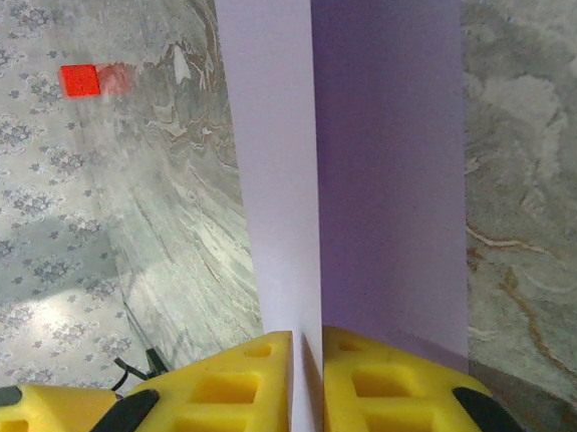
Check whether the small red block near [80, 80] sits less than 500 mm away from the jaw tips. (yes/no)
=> Yes.
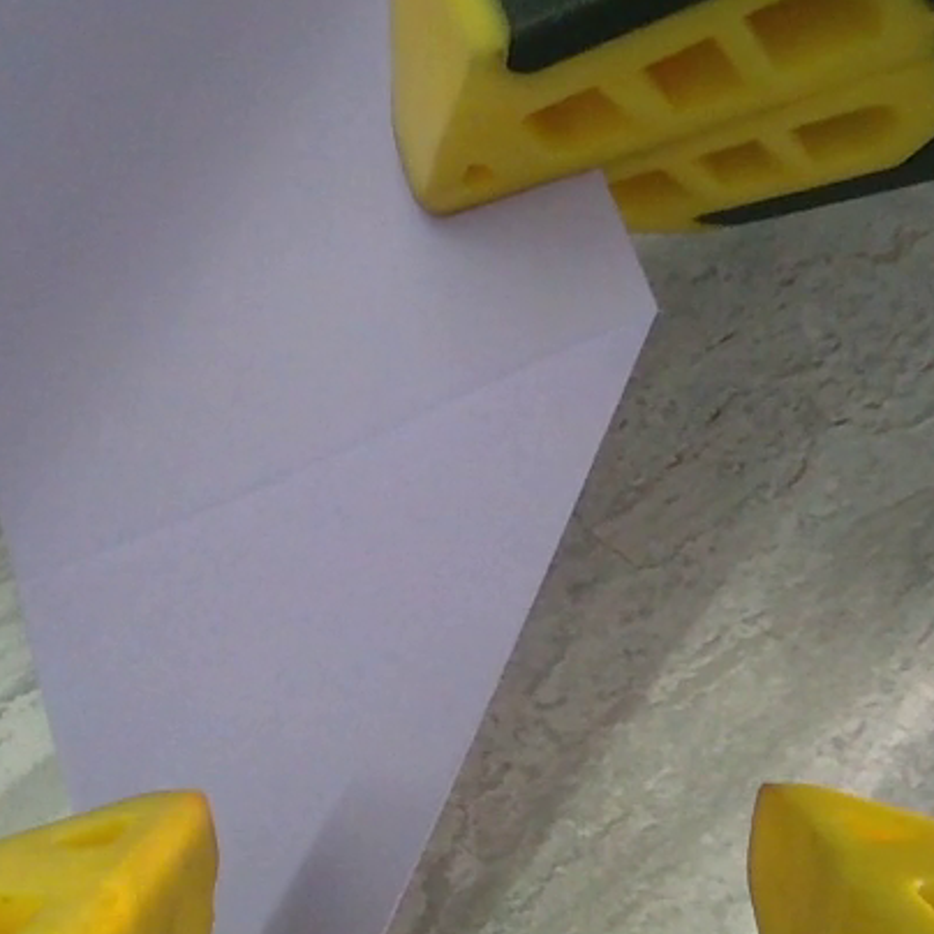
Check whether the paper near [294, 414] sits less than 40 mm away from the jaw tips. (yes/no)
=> No.
